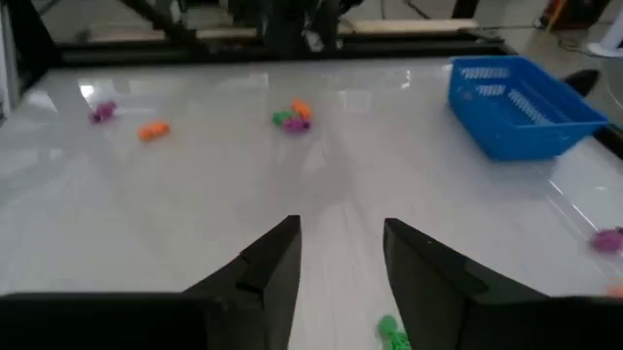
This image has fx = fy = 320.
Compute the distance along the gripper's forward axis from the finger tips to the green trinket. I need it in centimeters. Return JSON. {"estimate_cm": 7.6}
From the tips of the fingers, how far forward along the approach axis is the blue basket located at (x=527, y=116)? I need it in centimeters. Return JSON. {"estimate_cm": 32.0}
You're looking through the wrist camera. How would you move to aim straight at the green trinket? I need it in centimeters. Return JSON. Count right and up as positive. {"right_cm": 4.6, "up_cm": -12.9}
